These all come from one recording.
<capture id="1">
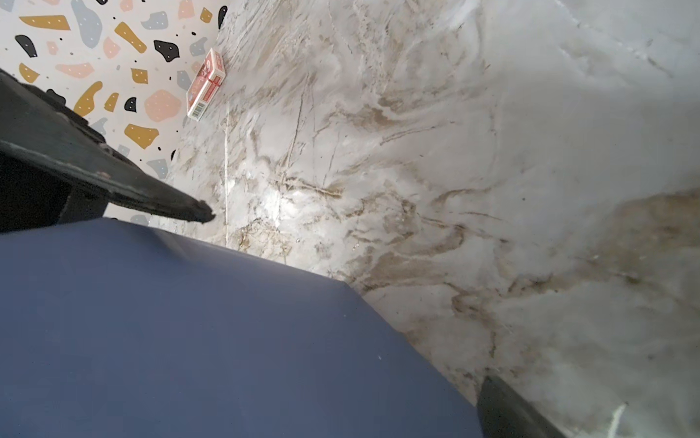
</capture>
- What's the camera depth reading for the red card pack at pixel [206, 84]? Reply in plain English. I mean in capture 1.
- 466 millimeters from the camera.
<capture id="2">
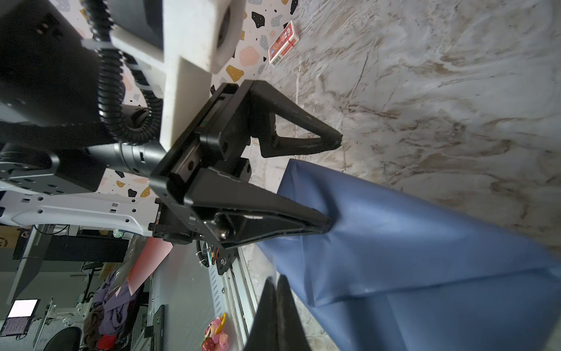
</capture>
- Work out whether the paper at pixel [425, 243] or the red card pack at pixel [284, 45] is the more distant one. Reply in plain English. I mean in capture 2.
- The red card pack is further.
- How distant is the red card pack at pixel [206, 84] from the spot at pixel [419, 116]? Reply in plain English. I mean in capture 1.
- It comes to 380 millimeters.
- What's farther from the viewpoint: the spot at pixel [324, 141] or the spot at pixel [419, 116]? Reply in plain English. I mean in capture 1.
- I think the spot at pixel [324, 141].
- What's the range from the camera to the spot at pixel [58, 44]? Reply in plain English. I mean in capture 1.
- 463 millimeters from the camera.
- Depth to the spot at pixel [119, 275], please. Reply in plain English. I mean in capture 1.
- The spot at pixel [119, 275] sits about 83 millimeters away.
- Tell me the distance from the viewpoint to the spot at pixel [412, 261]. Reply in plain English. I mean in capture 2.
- Its depth is about 80 millimeters.
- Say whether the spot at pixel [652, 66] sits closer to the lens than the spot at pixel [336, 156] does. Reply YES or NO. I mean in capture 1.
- YES
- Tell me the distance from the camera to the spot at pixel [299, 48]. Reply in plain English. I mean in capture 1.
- Estimated at 339 millimeters.
